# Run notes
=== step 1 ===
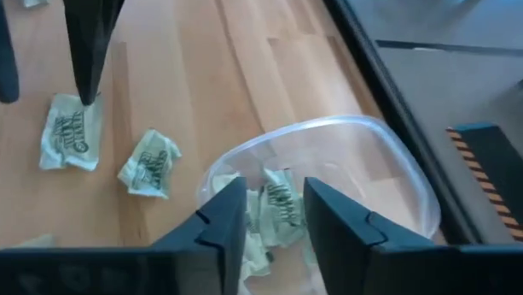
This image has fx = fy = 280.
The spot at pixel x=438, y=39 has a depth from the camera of 210.7 centimeters.
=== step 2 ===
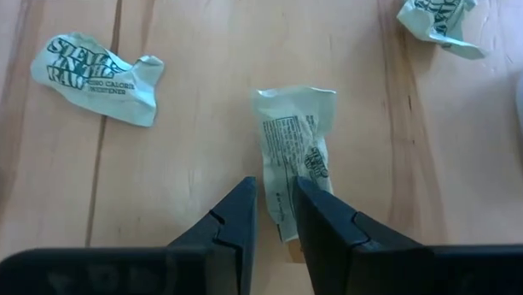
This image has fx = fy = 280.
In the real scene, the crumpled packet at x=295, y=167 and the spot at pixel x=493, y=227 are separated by 8.3 centimeters, point to point.
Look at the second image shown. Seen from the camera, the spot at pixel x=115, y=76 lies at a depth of 10.8 centimeters.
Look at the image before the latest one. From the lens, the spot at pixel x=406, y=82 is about 175.0 centimeters away.
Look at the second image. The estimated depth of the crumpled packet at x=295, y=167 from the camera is 10.5 centimeters.
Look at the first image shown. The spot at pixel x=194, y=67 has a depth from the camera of 23.5 centimeters.
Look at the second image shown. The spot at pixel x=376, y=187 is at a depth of 11.3 centimeters.
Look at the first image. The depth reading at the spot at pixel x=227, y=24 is 27.3 centimeters.
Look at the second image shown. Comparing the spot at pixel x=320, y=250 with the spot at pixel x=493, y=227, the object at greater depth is the spot at pixel x=493, y=227.
